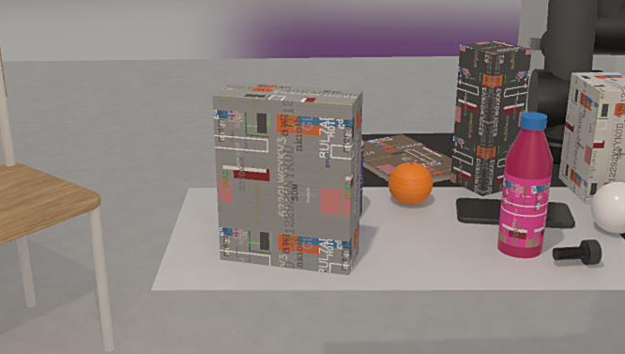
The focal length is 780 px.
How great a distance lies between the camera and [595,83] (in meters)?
1.102

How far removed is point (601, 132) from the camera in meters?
1.086

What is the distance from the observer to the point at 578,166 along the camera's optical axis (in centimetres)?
114.3

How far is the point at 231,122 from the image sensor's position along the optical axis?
2.926 ft

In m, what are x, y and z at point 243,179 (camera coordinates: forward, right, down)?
(0.914, -0.080, 0.003)

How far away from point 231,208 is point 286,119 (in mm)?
135

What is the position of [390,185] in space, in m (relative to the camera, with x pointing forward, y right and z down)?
(1.107, 0.110, 0.012)

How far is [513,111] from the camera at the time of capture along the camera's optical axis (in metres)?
1.127

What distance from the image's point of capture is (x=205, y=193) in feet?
3.799

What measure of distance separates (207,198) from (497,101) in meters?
0.436

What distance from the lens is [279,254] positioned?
0.937 m

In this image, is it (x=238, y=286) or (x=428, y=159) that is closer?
(x=238, y=286)

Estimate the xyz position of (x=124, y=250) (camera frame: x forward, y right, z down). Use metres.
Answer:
(2.752, -0.662, 0.257)

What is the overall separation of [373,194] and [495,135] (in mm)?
194

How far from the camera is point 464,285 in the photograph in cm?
90.1

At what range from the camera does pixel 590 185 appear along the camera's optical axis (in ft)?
3.654

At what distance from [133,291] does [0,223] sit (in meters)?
0.693

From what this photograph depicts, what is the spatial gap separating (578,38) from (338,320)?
4.259 feet

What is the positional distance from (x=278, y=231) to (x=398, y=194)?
9.43 inches
